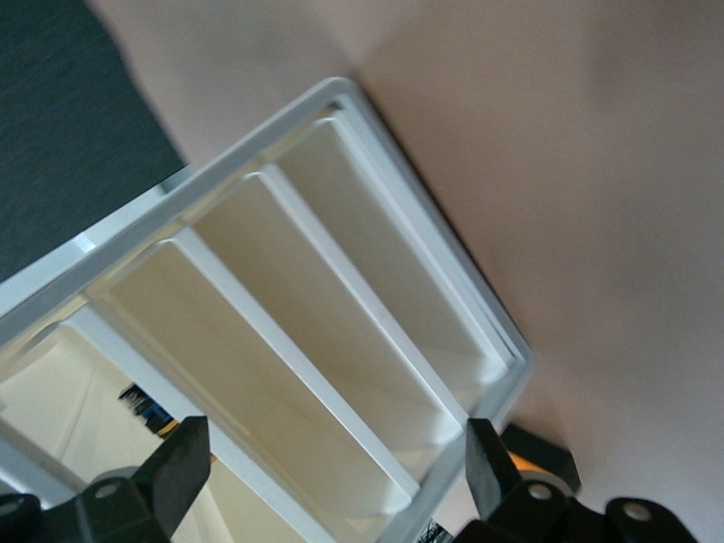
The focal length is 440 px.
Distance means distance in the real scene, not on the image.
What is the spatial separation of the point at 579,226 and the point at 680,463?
8.65 inches

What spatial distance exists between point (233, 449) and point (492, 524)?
20.6 centimetres

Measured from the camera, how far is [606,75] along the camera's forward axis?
19.5 cm

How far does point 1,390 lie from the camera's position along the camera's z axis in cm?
23.6

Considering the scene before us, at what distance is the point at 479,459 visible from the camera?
13.3 centimetres

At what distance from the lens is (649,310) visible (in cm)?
26.1

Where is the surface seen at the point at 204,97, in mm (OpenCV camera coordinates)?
(-183, -203, 495)

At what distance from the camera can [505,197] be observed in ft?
0.933

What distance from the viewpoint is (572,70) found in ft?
0.668

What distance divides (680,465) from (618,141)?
10.74 inches

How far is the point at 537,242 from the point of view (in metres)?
0.290

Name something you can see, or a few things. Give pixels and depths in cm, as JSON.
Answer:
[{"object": "drawer fronts", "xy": [283, 339], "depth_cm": 27.7}]

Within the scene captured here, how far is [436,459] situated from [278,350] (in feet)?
0.530

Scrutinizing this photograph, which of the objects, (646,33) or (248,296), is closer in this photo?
(646,33)

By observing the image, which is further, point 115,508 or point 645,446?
point 645,446

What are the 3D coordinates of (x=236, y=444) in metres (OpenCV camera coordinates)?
(-0.076, 0.099, 0.259)

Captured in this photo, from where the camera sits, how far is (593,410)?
1.210 feet

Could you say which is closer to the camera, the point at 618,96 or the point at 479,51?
the point at 618,96
